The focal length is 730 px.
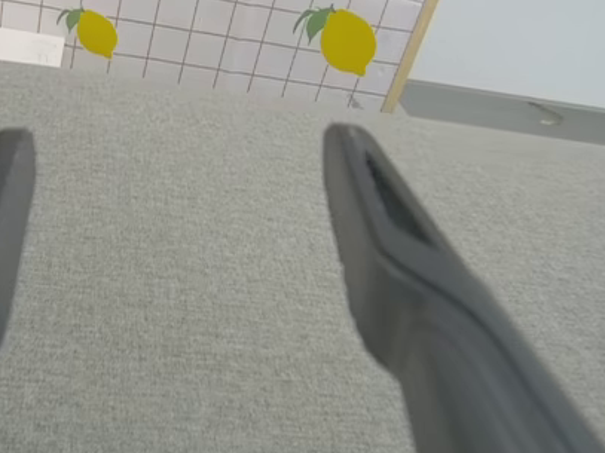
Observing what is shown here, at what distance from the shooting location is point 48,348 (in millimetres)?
253

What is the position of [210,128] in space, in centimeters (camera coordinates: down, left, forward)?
(-5.5, 5.2, 41.0)

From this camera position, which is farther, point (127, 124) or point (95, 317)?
point (127, 124)

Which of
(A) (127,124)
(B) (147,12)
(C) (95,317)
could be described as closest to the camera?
(C) (95,317)

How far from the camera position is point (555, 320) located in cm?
35.7

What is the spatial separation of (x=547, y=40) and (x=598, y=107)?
18.3cm

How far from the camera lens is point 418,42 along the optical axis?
1013 mm

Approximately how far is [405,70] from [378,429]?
824 millimetres

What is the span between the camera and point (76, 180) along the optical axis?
33.2 centimetres

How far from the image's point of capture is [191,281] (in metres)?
0.300

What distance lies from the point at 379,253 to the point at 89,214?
0.240 metres

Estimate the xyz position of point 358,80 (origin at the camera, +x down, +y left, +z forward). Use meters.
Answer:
(-0.205, -0.078, 1.037)

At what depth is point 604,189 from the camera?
484 millimetres

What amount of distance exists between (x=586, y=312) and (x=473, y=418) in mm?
305

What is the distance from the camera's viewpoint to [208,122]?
1.364 ft

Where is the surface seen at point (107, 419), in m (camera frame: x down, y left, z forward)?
(0.063, 0.063, 0.241)

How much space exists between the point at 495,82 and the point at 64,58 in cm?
74.2

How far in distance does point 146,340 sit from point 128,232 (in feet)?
0.197

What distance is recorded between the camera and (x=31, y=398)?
23.7cm

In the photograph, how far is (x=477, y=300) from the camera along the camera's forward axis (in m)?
0.091

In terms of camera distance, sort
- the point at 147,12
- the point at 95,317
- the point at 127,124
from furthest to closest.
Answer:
the point at 147,12
the point at 127,124
the point at 95,317
